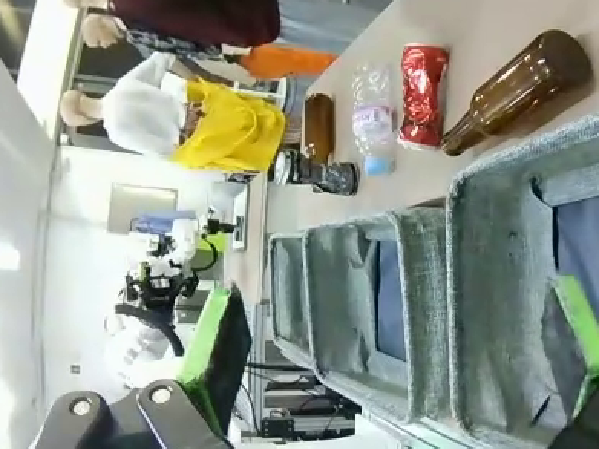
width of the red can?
1.8 inches.
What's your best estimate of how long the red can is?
4.8 inches.
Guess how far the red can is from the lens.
25.5 inches.
